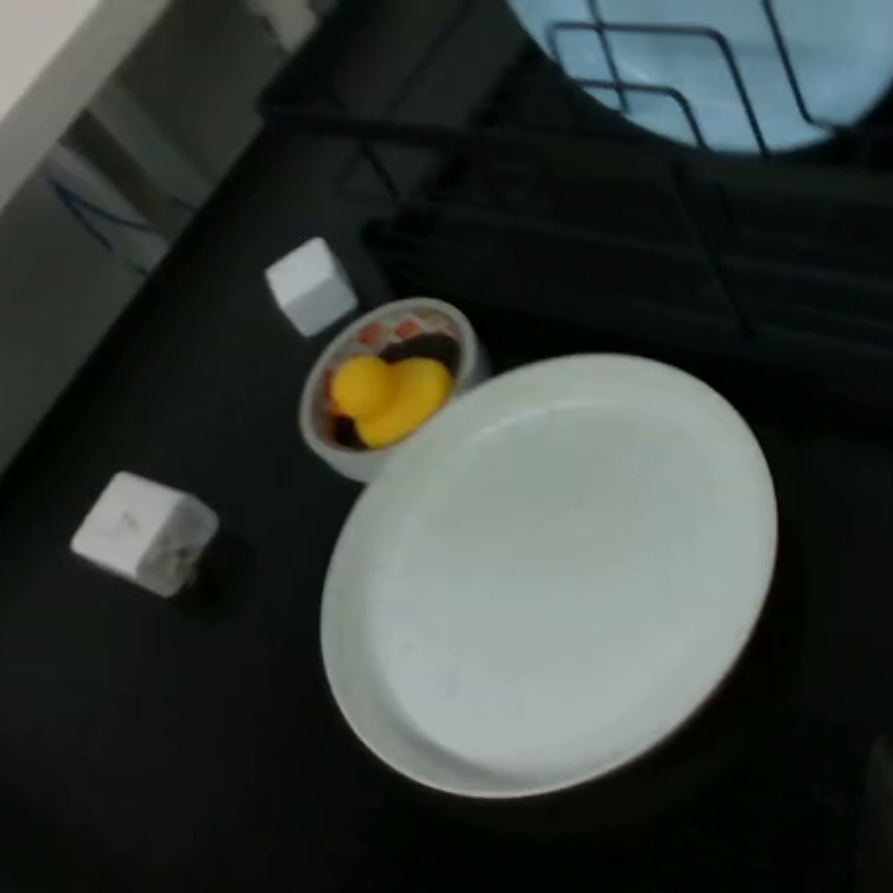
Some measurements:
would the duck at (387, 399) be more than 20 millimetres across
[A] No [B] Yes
[B] Yes
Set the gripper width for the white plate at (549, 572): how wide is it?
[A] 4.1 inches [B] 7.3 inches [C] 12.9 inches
[B] 7.3 inches
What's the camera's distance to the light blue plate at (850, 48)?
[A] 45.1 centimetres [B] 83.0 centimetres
[A] 45.1 centimetres
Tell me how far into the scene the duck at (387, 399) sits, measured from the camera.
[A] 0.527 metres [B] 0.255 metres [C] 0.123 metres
[A] 0.527 metres
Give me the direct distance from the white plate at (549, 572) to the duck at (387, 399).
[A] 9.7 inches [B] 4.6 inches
[B] 4.6 inches
